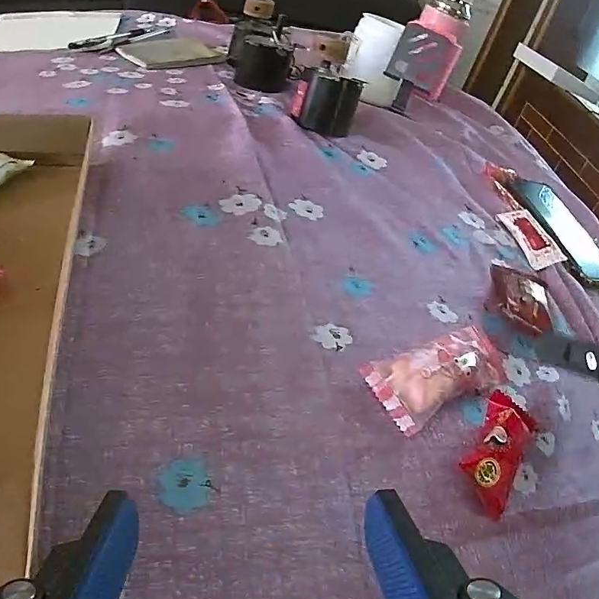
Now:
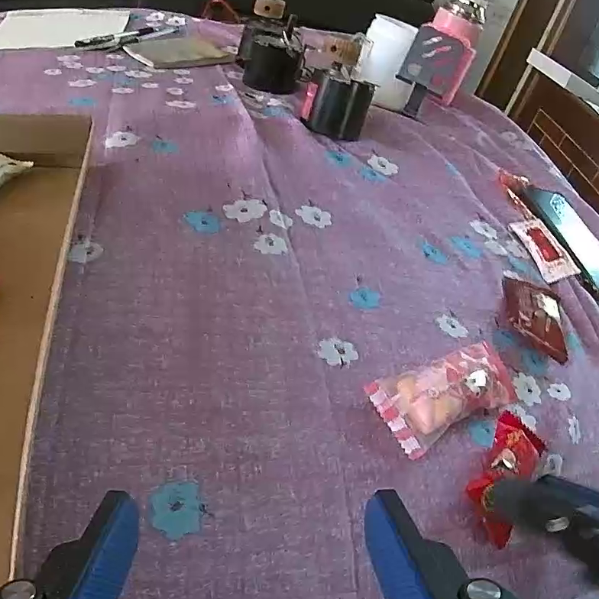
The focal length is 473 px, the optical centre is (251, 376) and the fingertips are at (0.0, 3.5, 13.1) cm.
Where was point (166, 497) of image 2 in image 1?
[173, 474]
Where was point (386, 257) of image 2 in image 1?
[377, 248]
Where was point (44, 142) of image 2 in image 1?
[44, 141]
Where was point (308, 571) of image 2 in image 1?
[312, 542]
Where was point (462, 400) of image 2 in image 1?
[454, 380]
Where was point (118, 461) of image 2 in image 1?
[127, 441]
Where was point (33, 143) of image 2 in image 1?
[33, 142]
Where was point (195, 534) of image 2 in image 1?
[203, 508]
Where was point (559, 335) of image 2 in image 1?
[547, 319]
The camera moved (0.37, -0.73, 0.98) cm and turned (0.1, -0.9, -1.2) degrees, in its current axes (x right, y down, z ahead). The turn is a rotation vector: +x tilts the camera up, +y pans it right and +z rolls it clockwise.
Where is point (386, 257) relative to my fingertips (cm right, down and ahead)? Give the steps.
Same point in image 1: (377, 248)
Lens distortion: small
Without the rotation = (377, 248) rotated by (-0.1, 0.9, 1.2) degrees = (388, 251)
Parallax in y = 251 − 257 = -6 px, too small to triangulate
Depth by eye ≈ 29.2 cm
Right of the camera ≈ 8.8 cm
Down from the camera ≈ -7.8 cm
From the fingertips = (right, down, depth) − fingertips = (8.8, -7.8, 29.2) − (0.0, 3.5, 13.1) = (8.8, -11.3, 16.1) cm
If I closed now, would that point be between the fingertips? no
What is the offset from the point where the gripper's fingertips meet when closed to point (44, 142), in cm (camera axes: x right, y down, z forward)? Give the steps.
Same point in image 1: (44, 141)
Lens distortion: noticeable, but triangulation still works here
Without the rotation = (44, 141) rotated by (-0.1, 0.9, 1.2) degrees = (58, 139)
Parallax in x = 58 − 44 = 14 px
Pixels from centre = 58 − 251 = -193 px
Depth = (focal length × move right − pixels from centre × move ahead) / parallax = (473 × 0.37 − (-193) × 0.98) / 14 = (175.01 − (-189.14)) / 14 = 364.15 / 14 = 26.0 cm
Right of the camera ≈ -13.5 cm
Down from the camera ≈ -15.3 cm
From the fingertips = (right, down, depth) − fingertips = (-13.5, -15.3, 26.0) − (0.0, 3.5, 13.1) = (-13.5, -18.8, 12.9) cm
If I closed now, would that point be between the fingertips? no
